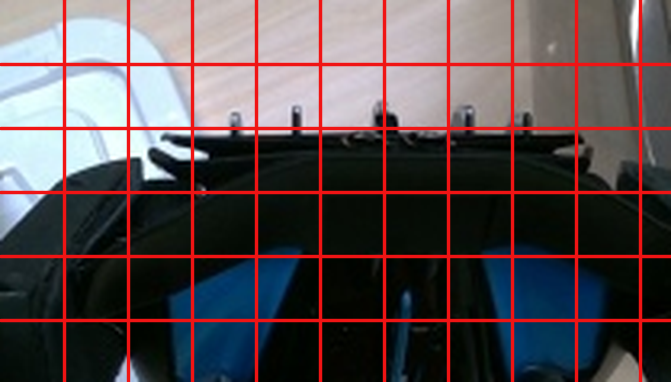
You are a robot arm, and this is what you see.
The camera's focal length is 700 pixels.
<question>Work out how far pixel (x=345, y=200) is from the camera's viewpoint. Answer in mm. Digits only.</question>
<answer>71</answer>
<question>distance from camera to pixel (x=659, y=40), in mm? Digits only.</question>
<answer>142</answer>
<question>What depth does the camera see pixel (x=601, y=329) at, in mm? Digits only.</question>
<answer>85</answer>
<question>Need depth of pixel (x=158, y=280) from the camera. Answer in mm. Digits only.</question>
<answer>74</answer>
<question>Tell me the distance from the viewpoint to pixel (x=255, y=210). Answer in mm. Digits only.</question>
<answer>71</answer>
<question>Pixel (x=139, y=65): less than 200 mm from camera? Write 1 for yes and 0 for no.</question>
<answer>0</answer>
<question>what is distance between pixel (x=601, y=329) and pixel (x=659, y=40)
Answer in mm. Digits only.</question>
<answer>82</answer>
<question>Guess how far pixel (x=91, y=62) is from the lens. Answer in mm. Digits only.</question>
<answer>283</answer>
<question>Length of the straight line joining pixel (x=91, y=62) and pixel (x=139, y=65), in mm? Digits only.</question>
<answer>21</answer>
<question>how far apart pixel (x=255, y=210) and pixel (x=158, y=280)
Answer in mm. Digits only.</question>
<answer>13</answer>
